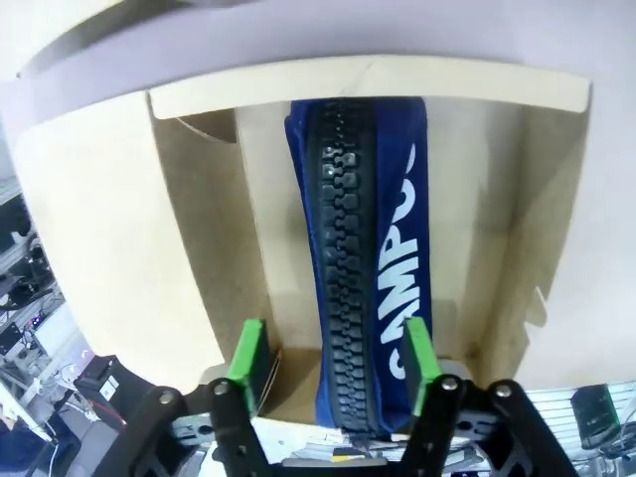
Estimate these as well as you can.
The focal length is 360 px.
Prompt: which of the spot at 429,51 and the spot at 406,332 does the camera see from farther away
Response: spot at 429,51

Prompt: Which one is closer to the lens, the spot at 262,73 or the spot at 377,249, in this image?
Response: spot at 262,73

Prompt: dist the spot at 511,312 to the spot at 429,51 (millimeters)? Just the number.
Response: 168

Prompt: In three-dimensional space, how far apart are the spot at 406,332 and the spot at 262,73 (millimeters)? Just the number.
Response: 113

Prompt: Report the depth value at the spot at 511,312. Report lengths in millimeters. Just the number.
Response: 205

